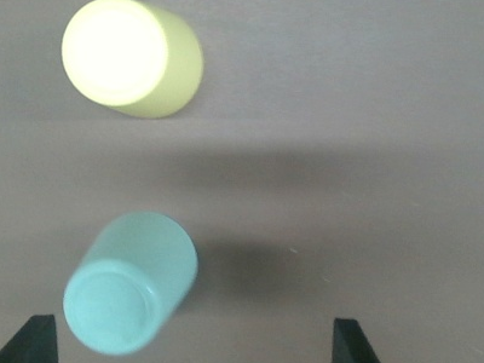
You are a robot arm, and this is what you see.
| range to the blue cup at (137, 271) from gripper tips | 10.3 cm |
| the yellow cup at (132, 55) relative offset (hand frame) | 3.9 cm to the left, 10.4 cm up and 9.1 cm forward |
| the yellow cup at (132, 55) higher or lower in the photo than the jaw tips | higher |
